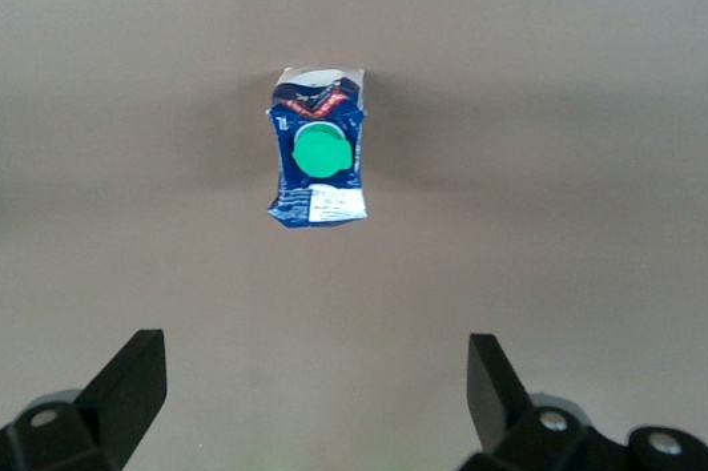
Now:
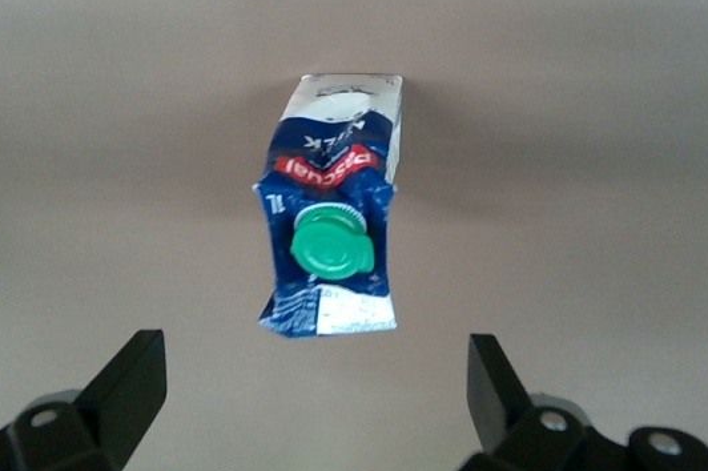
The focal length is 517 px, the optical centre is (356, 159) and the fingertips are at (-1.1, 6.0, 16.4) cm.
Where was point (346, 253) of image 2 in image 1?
[331, 155]
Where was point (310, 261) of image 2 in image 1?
[305, 163]
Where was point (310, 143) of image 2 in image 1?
[300, 97]
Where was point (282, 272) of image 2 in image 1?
[286, 172]
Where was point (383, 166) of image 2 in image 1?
[356, 102]
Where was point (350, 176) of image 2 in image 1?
[333, 107]
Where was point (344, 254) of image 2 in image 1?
[329, 156]
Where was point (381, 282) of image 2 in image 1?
[356, 179]
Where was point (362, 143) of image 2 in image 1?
[340, 90]
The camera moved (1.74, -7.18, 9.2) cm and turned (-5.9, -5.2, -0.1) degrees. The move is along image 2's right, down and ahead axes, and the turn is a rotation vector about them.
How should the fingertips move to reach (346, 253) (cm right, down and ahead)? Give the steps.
Same point in image 1: (331, 155)
Lens distortion: small
With the camera's turn undone = (331, 155) rotated by (5.9, 5.2, 0.1) degrees = (378, 101)
Parallax in y = 101 - 253 = -152 px
Pixels from centre = 101 - 159 = -58 px
Depth = (focal length · move down - pixels from centre · move ahead) / parallax = (517 · (-7.18) - (-58) · 9.2) / (-152) = (-3712.06 - (-533.6)) / (-152) = -3178.46 / (-152) = 20.9 cm
Right of the camera = (x - centre x) · depth / focal length = (346 - 356) · 20.9 / 517 = -0.4 cm
Down from the camera = (y - centre y) · depth / focal length = (253 - 159) · 20.9 / 517 = 3.8 cm
From the fingertips = (right, down, depth) - fingertips = (-0.4, 3.8, 20.9) - (-1.1, 6.0, 16.4) = (0.7, -2.2, 4.5) cm
Between the fingers? no
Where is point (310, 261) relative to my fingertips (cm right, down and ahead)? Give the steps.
Same point in image 1: (305, 163)
Lens distortion: small
With the camera's turn undone = (305, 163) rotated by (5.9, 5.2, 0.1) degrees = (352, 110)
Parallax in y = 110 - 261 = -151 px
Pixels from centre = 110 - 159 = -49 px
Depth = (focal length · move down - pixels from centre · move ahead) / parallax = (517 · (-7.18) - (-49) · 9.2) / (-151) = (-3712.06 - (-450.8)) / (-151) = -3261.26 / (-151) = 21.6 cm
Right of the camera = (x - centre x) · depth / focal length = (310 - 356) · 21.6 / 517 = -1.9 cm
Down from the camera = (y - centre y) · depth / focal length = (261 - 159) · 21.6 / 517 = 4.3 cm
From the fingertips = (right, down, depth) - fingertips = (-1.9, 4.3, 21.6) - (-1.1, 6.0, 16.4) = (-0.8, -1.7, 5.2) cm
Between the fingers? no
